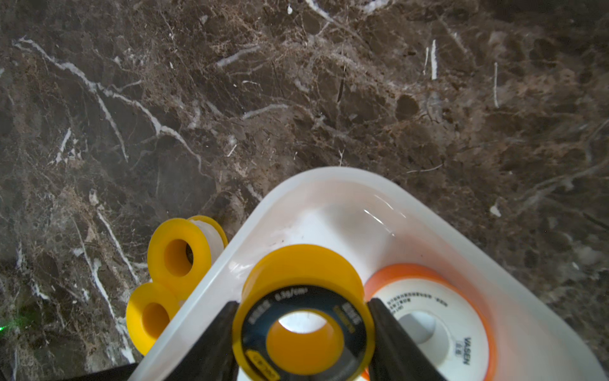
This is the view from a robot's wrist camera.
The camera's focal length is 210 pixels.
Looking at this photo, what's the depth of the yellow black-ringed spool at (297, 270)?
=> 8 centimeters
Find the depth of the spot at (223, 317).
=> 8 centimeters
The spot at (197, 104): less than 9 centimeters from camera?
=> no
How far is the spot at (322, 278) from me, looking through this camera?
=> 7 centimeters
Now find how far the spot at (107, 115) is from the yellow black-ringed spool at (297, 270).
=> 27 centimeters
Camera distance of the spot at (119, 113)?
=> 22 centimeters
